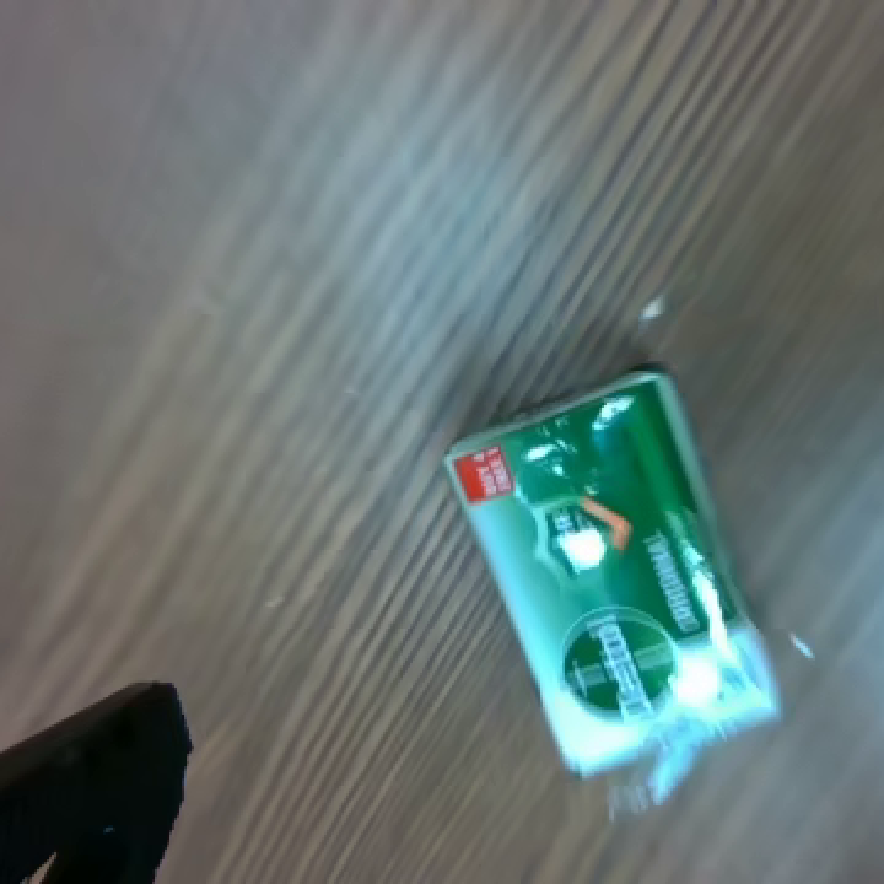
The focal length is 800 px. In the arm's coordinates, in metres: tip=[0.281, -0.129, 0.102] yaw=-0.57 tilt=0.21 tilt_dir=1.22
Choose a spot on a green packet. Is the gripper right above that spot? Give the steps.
Green packet: at (578, 482)
Spot straight below the gripper: (573, 503)
Offset right in the image ≈ 0.001 m
Offset up in the image ≈ 0.006 m
Image right, in the arm's axes = (cos(yaw), sin(yaw)) = (cos(-0.57), sin(-0.57)) = (0.842, -0.540)
Image up, in the arm's axes = (-sin(yaw), cos(yaw)) = (0.540, 0.842)
Move = offset right × image right + offset up × image up = 0.001 × (0.842, -0.540) + 0.006 × (0.540, 0.842) = (0.004, 0.005) m
Target = tip + move = (0.281, -0.129) + (0.004, 0.005) = (0.285, -0.124) m
Distance to move = √(0.004² + 0.005²) = 0.006 m
Lined up (within 0.02 m)? 0.006 < 0.02, so yes
